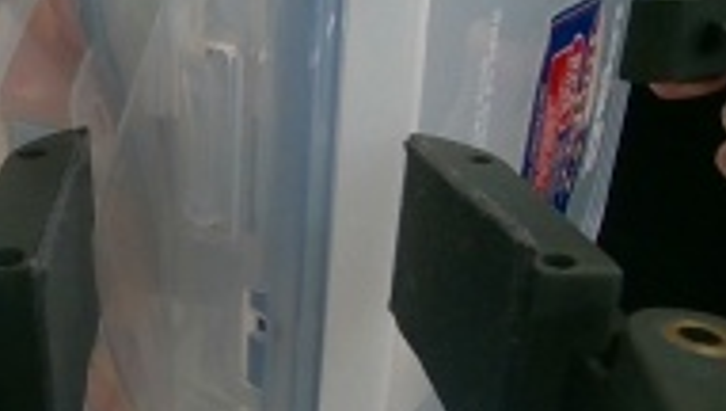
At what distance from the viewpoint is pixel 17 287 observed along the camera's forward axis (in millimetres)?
74

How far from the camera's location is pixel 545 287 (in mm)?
84

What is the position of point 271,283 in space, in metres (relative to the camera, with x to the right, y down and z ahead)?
(-0.012, 0.010, 0.108)

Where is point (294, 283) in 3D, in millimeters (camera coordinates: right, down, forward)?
(-9, 10, 107)

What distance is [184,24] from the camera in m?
0.11

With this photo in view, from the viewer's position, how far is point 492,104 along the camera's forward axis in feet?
0.62

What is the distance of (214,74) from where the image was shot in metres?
0.10

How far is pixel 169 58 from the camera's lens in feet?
0.36

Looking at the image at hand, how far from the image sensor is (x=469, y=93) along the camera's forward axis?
0.18m

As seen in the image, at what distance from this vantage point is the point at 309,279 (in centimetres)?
10.9

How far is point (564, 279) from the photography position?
0.275 ft

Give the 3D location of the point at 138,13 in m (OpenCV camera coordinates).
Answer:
(-0.032, -0.027, 0.114)
